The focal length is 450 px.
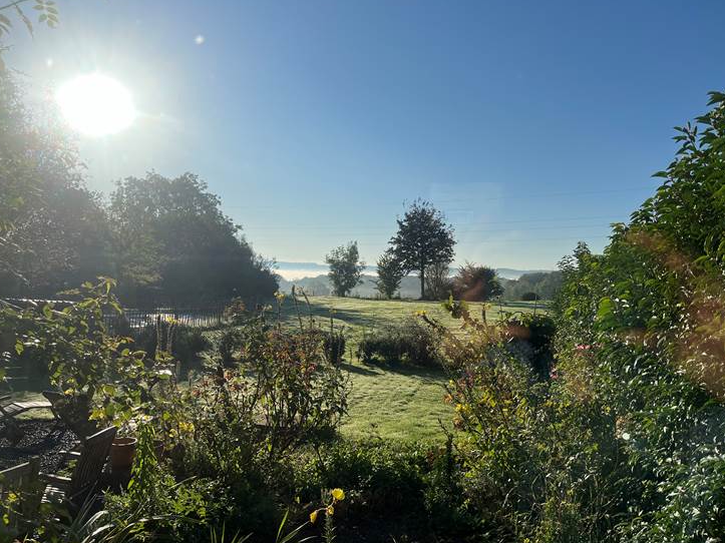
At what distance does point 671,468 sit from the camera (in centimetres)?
240

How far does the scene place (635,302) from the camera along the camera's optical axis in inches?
115

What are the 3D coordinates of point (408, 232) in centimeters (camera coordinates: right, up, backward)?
(493, 413, -4846)

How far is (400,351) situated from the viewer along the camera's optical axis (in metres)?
14.3

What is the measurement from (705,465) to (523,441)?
73.4 inches

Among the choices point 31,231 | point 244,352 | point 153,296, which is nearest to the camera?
point 244,352

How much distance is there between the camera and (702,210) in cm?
246

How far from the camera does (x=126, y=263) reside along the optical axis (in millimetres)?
27356

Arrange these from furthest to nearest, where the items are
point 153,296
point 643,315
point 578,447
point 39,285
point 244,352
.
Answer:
point 153,296
point 39,285
point 244,352
point 578,447
point 643,315

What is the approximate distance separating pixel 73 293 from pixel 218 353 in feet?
27.7

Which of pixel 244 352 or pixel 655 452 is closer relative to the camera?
pixel 655 452

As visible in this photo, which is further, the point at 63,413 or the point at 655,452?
the point at 63,413

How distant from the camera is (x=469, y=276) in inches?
1486

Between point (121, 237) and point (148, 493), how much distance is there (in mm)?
29329

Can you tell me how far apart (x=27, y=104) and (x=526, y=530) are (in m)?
27.1

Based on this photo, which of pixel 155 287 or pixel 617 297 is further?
pixel 155 287

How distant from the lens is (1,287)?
17220 millimetres

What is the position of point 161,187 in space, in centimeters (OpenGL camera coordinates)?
(-2219, 926, -4995)

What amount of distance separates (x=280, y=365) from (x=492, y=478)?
224 cm

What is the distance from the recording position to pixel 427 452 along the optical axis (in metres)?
5.29

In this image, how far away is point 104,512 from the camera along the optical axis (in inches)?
122

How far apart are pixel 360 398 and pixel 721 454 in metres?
7.89

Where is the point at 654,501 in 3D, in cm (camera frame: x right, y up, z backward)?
(187, -147, -291)
